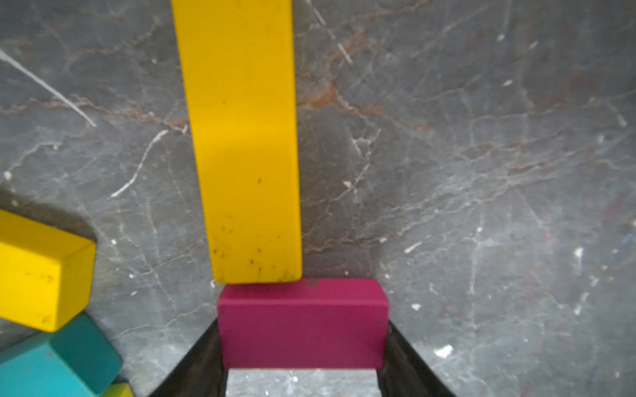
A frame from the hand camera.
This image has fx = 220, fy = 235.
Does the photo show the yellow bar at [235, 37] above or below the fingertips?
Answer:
Above
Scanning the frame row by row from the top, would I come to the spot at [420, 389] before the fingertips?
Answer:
No
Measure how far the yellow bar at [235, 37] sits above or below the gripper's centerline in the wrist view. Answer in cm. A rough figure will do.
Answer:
Up 10 centimetres
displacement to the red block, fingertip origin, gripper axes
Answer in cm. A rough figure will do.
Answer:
Left 0 centimetres, then up 2 centimetres, then back 1 centimetre
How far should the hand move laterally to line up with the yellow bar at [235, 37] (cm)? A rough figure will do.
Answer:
Left 2 centimetres
